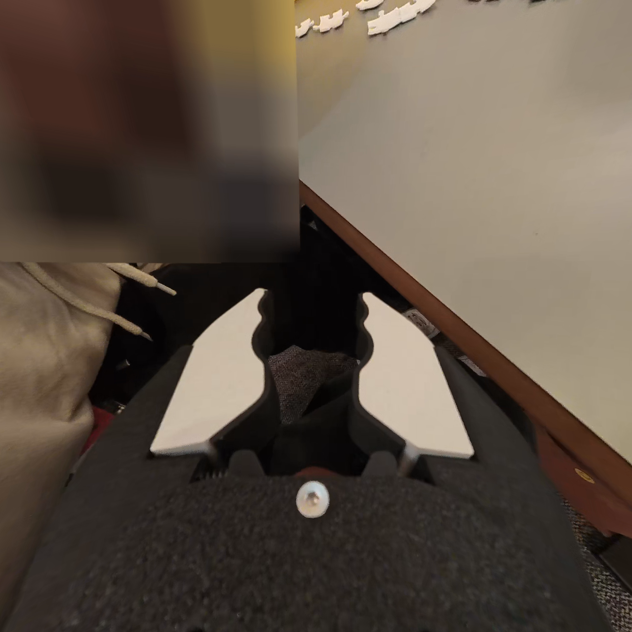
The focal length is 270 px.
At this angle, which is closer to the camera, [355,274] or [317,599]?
[317,599]

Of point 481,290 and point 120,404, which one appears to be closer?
point 481,290

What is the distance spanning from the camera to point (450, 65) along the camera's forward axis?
0.639 feet

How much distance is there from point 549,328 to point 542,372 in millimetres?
19

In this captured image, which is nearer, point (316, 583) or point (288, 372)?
point (316, 583)

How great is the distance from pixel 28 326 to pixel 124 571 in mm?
184

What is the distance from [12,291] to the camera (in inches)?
6.11

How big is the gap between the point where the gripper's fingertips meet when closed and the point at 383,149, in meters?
0.118

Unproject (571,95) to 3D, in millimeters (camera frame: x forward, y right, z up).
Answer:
(151, 146, 125)

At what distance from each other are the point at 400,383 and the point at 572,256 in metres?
0.105

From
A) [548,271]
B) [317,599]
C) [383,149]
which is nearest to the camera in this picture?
[317,599]

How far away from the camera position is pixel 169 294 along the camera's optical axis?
0.277 m

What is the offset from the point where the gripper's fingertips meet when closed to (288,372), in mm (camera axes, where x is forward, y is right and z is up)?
(722, -90, -196)

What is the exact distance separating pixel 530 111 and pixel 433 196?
7.7 cm

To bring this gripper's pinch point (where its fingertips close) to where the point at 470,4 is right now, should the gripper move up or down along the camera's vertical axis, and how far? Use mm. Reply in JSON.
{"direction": "up", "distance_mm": 247}

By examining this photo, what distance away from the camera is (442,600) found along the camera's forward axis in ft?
0.126

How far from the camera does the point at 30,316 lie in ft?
0.520

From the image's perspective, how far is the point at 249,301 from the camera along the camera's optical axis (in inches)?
4.45

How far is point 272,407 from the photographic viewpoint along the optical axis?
76 mm

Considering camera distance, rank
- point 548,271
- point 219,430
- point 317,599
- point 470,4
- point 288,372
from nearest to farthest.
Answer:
point 317,599, point 219,430, point 548,271, point 470,4, point 288,372

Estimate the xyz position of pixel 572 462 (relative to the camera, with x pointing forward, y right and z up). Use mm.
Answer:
(418, 405, -231)

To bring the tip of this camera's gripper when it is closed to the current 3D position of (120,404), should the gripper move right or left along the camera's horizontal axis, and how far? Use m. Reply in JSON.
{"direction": "left", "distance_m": 0.166}

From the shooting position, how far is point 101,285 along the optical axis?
0.216 metres

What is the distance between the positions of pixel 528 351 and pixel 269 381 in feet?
0.338

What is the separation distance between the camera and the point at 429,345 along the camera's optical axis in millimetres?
92

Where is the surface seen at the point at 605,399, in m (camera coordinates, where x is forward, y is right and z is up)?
(0.093, 0.102, -0.029)

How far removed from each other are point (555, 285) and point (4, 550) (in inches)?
10.77
